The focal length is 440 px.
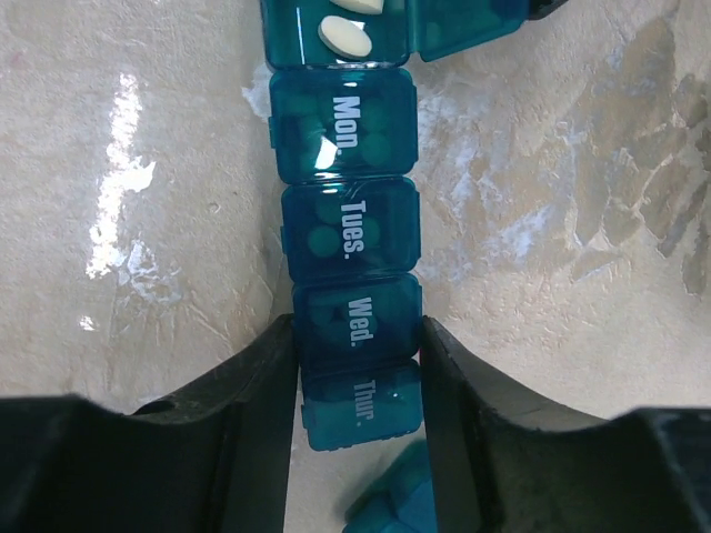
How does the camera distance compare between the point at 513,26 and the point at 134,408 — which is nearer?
the point at 513,26

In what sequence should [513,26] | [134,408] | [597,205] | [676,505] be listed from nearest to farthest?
[676,505]
[513,26]
[134,408]
[597,205]

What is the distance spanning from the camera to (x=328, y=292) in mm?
126

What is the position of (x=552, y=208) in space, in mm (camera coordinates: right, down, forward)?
(71, -24, 163)

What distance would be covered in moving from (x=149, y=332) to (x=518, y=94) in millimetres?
147

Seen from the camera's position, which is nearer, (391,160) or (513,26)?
(513,26)

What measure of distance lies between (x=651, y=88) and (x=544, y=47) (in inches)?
1.88

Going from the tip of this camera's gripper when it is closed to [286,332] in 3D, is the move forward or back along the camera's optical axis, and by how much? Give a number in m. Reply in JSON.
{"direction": "back", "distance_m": 0.025}

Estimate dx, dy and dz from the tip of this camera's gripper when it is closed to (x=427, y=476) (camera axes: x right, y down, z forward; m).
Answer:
(0.025, 0.057, 0.011)

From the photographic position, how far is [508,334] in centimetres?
17.4

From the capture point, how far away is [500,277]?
0.545 feet

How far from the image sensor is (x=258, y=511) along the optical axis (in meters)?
0.083

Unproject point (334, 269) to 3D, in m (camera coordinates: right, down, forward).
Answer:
(-0.008, -0.001, 0.125)

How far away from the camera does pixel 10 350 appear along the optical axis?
5.26 inches

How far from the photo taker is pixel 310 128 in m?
0.114

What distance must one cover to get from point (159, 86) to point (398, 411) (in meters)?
0.121

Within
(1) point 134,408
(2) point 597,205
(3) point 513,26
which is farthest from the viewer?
(2) point 597,205

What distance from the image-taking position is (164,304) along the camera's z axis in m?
0.141

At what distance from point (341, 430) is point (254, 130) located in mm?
97

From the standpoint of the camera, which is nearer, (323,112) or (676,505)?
(676,505)

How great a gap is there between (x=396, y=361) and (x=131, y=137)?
0.337 feet

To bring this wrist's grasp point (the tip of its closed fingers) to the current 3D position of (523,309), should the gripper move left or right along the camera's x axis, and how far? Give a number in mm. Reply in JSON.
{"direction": "right", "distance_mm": 65}

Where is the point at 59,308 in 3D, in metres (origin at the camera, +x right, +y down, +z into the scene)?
(-0.094, 0.011, 0.133)

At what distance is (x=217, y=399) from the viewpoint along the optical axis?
7.8 centimetres

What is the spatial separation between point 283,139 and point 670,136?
0.150m

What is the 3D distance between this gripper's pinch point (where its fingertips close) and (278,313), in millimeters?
28

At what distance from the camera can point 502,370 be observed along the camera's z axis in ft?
0.585
